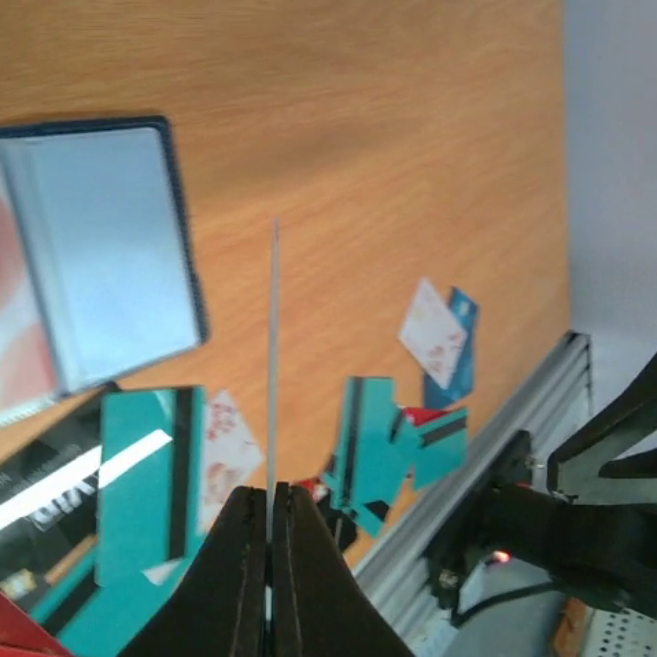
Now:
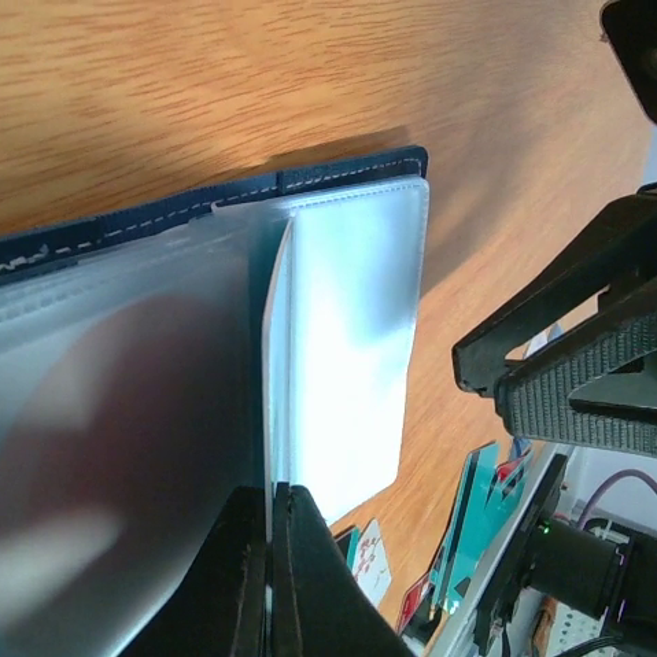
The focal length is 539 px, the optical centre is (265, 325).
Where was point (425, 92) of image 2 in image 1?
[198, 89]
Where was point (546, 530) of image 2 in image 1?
[498, 492]
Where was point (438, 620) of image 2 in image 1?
[352, 534]
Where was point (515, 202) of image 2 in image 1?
[339, 172]
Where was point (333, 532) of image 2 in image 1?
[177, 382]
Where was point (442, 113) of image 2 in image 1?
[221, 102]
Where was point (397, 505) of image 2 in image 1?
[253, 389]
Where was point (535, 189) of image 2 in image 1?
[368, 166]
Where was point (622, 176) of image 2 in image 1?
[523, 172]
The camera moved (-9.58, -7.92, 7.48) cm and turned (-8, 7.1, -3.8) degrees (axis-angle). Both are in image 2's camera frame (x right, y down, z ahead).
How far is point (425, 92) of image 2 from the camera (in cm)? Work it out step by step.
In image 1: (198, 89)
Lens distortion: small
Corrected for the turn = (198, 89) rotated by (8, -7.1, 3.8) degrees = (141, -21)
Shift in x = 141 − 425 = -284 px
Pixels from centre = 141 − 265 = -124 px
Depth = (focal length × move right − pixels from centre × move ahead) ÷ shift = (539 × (-9.58) − (-124) × 7.48) ÷ (-284) = (-5163.62 − (-927.52)) ÷ (-284) = -4236.1 ÷ (-284) = 14.9 cm
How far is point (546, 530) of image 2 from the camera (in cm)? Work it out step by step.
In image 1: (498, 492)
Lens distortion: small
Corrected for the turn = (498, 492) rotated by (8, -7.1, 3.8) degrees = (408, 419)
Shift in x = 408 − 546 = -138 px
Pixels from centre = 408 − 265 = 143 px
Depth = (focal length × move right − pixels from centre × move ahead) ÷ shift = (539 × (-9.58) − 143 × 7.48) ÷ (-138) = (-5163.62 − 1069.64) ÷ (-138) = -6233.26 ÷ (-138) = 45.2 cm
